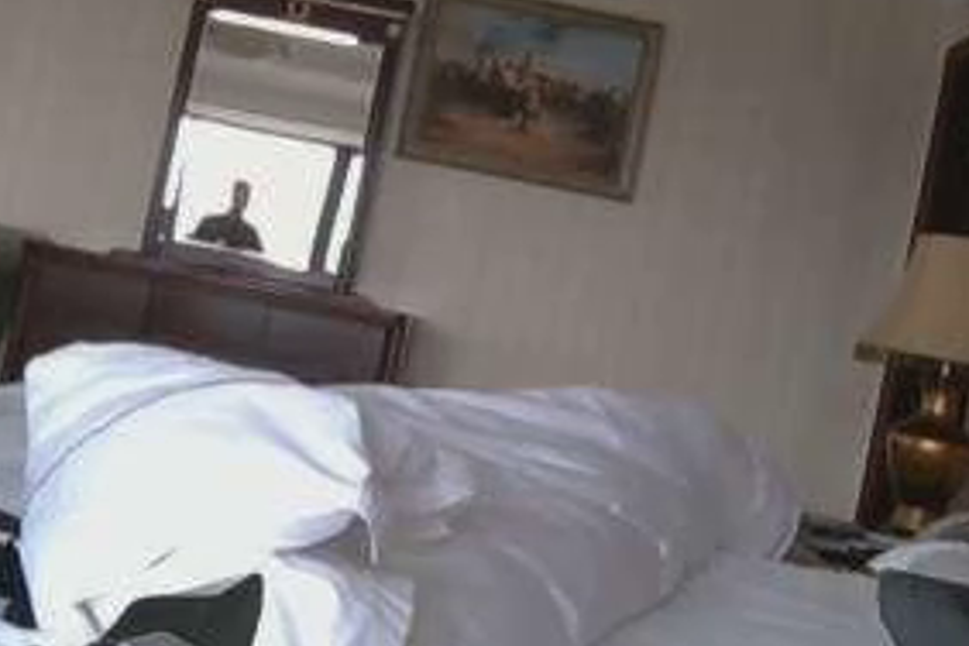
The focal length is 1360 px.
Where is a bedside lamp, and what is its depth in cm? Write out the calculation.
Location: (956, 307)
Edges: (925, 234), (968, 468)
Apparent size = √((968 - 925)² + (468 - 234)²) = 238 px
Real size ≈ 55.3 cm
Distance = focal length · real size / apparent size = 1360 · 55.3 / 238 = 316.0 cm
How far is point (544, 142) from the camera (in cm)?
450.6
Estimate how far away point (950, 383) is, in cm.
319.5
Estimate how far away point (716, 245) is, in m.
4.51
